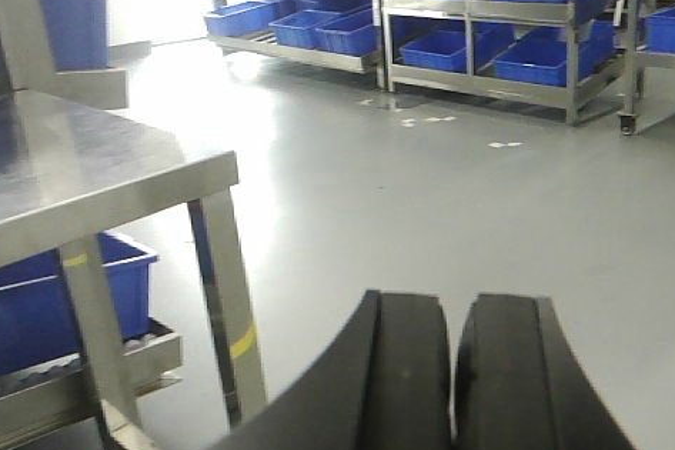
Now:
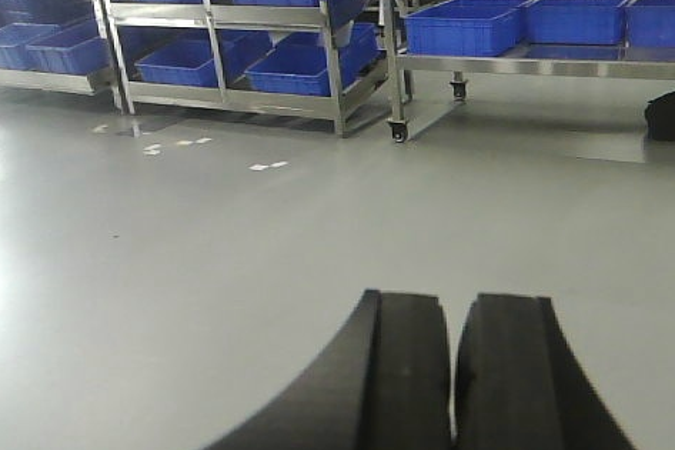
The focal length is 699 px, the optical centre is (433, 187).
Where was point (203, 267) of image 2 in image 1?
[451, 220]
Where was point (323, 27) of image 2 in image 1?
[567, 23]
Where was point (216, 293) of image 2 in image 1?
[462, 241]
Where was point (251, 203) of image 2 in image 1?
[490, 174]
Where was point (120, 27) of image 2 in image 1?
[391, 17]
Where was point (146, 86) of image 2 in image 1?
[405, 68]
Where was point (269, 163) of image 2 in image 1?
[505, 142]
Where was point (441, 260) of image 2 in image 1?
[666, 241]
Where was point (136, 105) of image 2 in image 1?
[395, 84]
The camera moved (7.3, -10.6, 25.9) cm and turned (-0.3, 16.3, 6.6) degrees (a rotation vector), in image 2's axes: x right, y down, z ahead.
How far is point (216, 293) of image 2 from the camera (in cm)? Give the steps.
In image 1: (462, 241)
Lens distortion: small
With the camera's turn undone = (462, 241) rotated by (0.3, -16.3, -6.6) degrees = (266, 247)
Parallax in x = 266 - 216 = 50 px
Pixels from centre = 266 - 433 = -167 px
Depth = (focal length * move right - pixels from centre * move ahead) / parallax = (699 * 7.3 - (-167) * 25.9) / 50 = (5102.7 - (-4325.3)) / 50 = 9428 / 50 = 188.6 cm
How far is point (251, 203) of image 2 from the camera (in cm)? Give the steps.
In image 1: (490, 174)
Lens distortion: small
With the camera's turn undone = (490, 174) rotated by (0.3, -16.3, -6.6) degrees = (287, 175)
Parallax in x = 287 - 251 = 36 px
Pixels from centre = 287 - 433 = -146 px
Depth = (focal length * move right - pixels from centre * move ahead) / parallax = (699 * 7.3 - (-146) * 25.9) / 36 = (5102.7 - (-3781.4)) / 36 = 8884.1 / 36 = 246.8 cm
